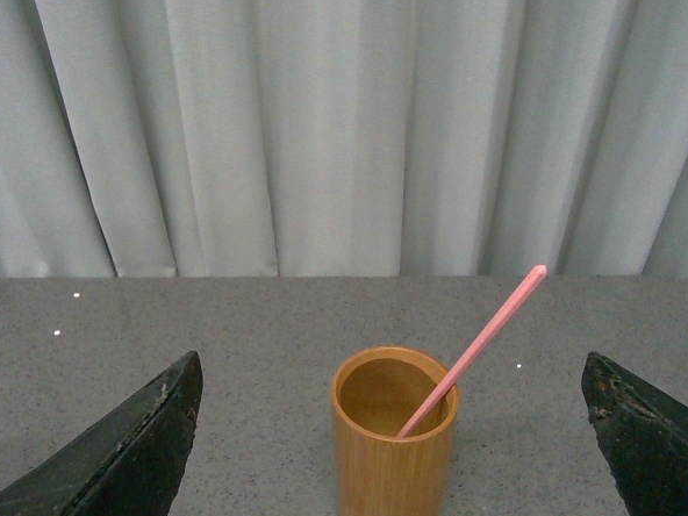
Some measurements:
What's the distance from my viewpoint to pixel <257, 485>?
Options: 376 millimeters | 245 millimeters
376 millimeters
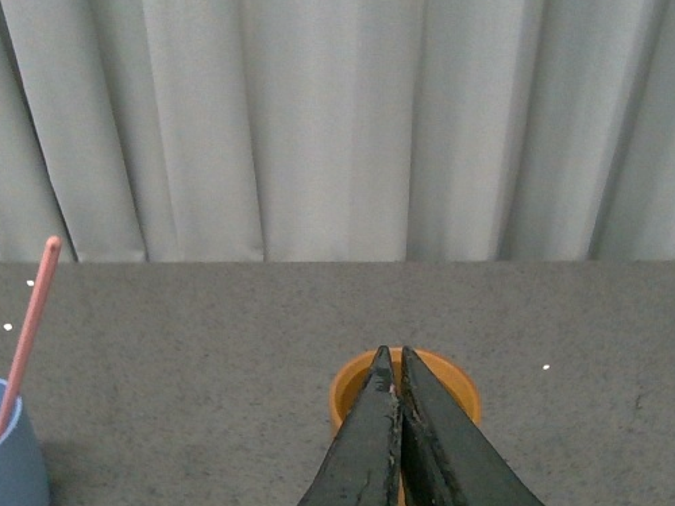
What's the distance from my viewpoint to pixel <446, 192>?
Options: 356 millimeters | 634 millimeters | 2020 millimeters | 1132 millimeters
634 millimeters
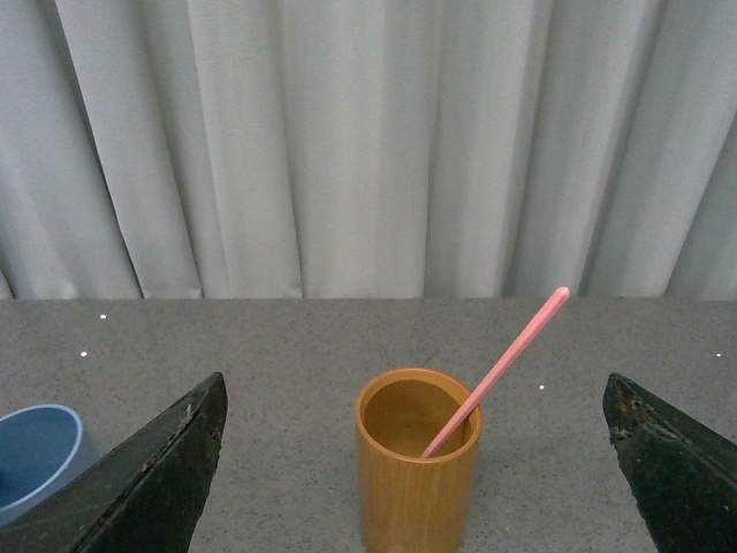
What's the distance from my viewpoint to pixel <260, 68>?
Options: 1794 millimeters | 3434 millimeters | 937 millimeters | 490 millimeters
490 millimeters
